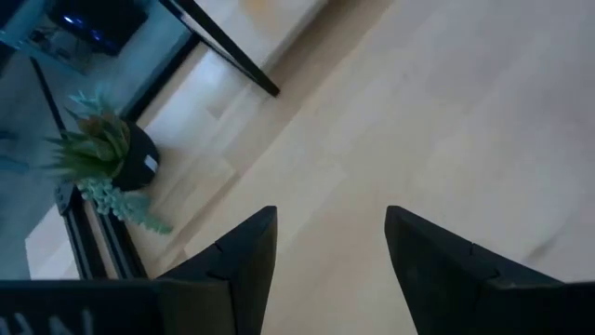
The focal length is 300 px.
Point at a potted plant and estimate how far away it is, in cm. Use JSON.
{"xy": [106, 157], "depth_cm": 33.9}
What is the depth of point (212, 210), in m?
0.344
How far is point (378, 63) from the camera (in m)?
0.305
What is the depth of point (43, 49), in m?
2.540
